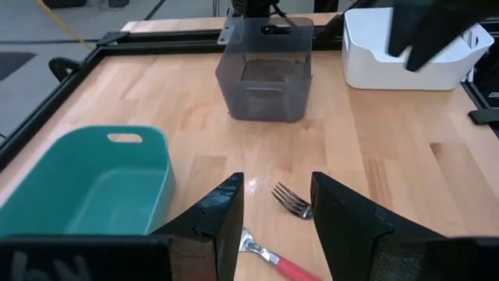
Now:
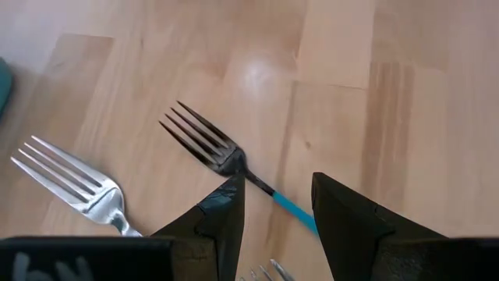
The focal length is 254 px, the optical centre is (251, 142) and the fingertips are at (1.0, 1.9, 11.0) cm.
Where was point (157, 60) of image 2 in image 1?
[254, 166]
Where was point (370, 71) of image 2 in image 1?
[363, 163]
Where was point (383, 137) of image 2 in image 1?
[379, 194]
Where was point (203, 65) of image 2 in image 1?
[279, 167]
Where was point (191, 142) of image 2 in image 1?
[285, 205]
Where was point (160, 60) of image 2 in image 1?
[255, 166]
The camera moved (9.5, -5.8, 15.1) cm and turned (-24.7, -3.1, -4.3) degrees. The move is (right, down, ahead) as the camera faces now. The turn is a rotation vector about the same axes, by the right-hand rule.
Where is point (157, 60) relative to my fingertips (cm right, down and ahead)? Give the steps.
Same point in image 1: (254, 166)
Lens distortion: small
Without the rotation = (254, 166) rotated by (24.7, 3.1, 4.3) degrees = (271, 54)
Parallax in x = 271 - 157 = 114 px
Pixels from centre = 271 - 251 = 20 px
Depth = (focal length * move right - pixels from centre * move ahead) / parallax = (254 * 9.5 - 20 * 15.1) / 114 = (2413 - 302) / 114 = 2111 / 114 = 18.5 cm
Right of the camera = (x - centre x) * depth / focal length = (157 - 251) * 18.5 / 254 = -6.8 cm
Down from the camera = (y - centre y) * depth / focal length = (60 - 142) * 18.5 / 254 = -6.0 cm
From the fingertips = (right, down, depth) - fingertips = (-6.8, -6.0, 18.5) - (1.0, 1.9, 11.0) = (-7.8, -7.9, 7.5) cm
Between the fingers? no
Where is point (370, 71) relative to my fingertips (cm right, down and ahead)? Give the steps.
Same point in image 1: (363, 163)
Lens distortion: small
Without the rotation = (363, 163) rotated by (24.7, 3.1, 4.3) degrees = (389, 59)
Parallax in x = 389 - 370 = 19 px
Pixels from centre = 389 - 251 = 138 px
Depth = (focal length * move right - pixels from centre * move ahead) / parallax = (254 * 9.5 - 138 * 15.1) / 19 = (2413 - 2083.8) / 19 = 329.2 / 19 = 17.3 cm
Right of the camera = (x - centre x) * depth / focal length = (370 - 251) * 17.3 / 254 = 8.1 cm
Down from the camera = (y - centre y) * depth / focal length = (71 - 142) * 17.3 / 254 = -4.8 cm
From the fingertips = (right, down, depth) - fingertips = (8.1, -4.8, 17.3) - (1.0, 1.9, 11.0) = (7.1, -6.7, 6.3) cm
Between the fingers? no
